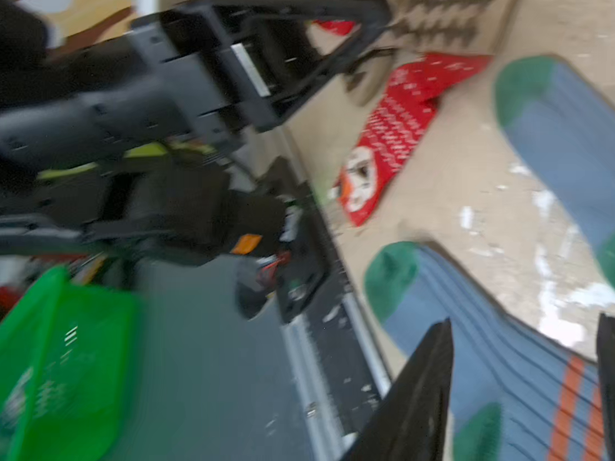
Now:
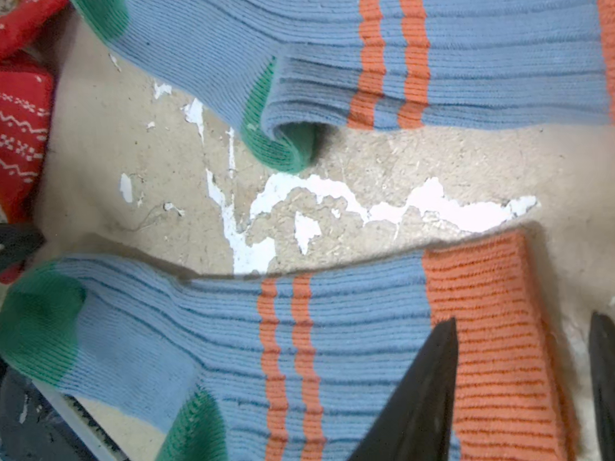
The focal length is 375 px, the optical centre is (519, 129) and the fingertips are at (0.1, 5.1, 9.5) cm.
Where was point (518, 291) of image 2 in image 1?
out of view
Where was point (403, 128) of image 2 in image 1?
out of view
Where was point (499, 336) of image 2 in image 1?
out of view
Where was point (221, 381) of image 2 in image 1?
[513, 405]
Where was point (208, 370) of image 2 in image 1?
[504, 389]
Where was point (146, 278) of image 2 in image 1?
[472, 294]
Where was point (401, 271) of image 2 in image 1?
out of view
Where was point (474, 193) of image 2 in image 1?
out of view
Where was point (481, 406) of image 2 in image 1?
out of view
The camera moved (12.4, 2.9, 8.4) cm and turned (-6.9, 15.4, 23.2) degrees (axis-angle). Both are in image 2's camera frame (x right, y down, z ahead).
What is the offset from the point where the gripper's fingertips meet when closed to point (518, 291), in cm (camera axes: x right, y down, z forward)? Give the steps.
In image 1: out of view, so can't triangulate
Depth ≈ 12.0 cm
Right of the camera ≈ 0.0 cm
Down from the camera ≈ 4.9 cm
From the fingertips = (right, down, depth) − fingertips = (0.0, 4.9, 12.0) − (0.1, 5.1, 9.5) = (-0.1, -0.2, 2.5) cm
Would the fingertips close on that exact spot? no
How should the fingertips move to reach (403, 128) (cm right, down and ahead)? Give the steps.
In image 1: out of view, so can't triangulate
Depth ≈ 13.4 cm
Right of the camera = (x − centre x) × depth ÷ focal length = (403 − 519) × 13.4 ÷ 375 = -4.1 cm
Down from the camera = (y − centre y) × depth ÷ focal length = (128 − 129) × 13.4 ÷ 375 = 0.0 cm
From the fingertips = (right, down, depth) − fingertips = (-4.1, 0.0, 13.4) − (0.1, 5.1, 9.5) = (-4.2, -5.1, 3.9) cm
Would the fingertips close on that exact spot? no
